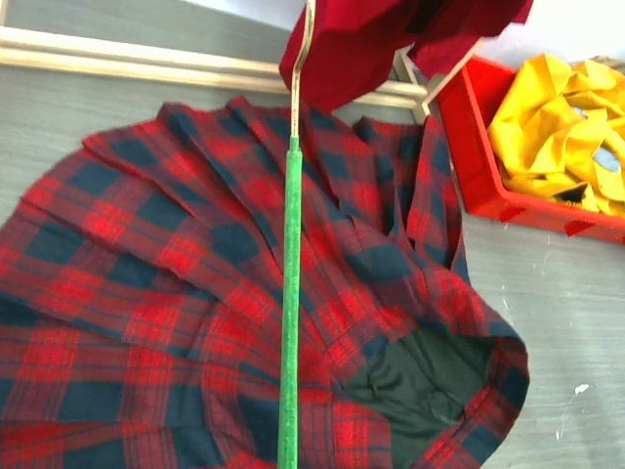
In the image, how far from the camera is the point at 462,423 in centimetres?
51.4

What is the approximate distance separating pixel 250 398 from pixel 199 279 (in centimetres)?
12.6

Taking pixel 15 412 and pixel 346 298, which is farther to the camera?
pixel 346 298

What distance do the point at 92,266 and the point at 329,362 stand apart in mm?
257

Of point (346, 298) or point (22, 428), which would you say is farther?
point (346, 298)

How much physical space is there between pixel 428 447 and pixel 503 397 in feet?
0.372

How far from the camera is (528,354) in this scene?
58.0 centimetres

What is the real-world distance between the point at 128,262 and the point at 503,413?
46.5 centimetres

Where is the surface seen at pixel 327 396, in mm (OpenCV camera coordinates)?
(15, 168, 438)

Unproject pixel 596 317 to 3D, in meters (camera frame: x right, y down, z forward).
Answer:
(0.425, 0.124, 0.649)

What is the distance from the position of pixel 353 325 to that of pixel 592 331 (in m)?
0.413

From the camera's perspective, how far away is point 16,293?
1.137 feet

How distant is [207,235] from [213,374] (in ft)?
0.447

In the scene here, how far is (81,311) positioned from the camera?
0.367m

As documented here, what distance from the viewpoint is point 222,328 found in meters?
0.411

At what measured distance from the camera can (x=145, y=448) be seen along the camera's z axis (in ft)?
1.177

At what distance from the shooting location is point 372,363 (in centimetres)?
47.1

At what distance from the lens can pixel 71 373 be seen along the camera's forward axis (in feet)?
1.159

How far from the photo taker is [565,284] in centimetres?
63.2

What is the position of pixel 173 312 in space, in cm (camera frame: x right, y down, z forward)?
(-13.4, 7.5, 40.0)
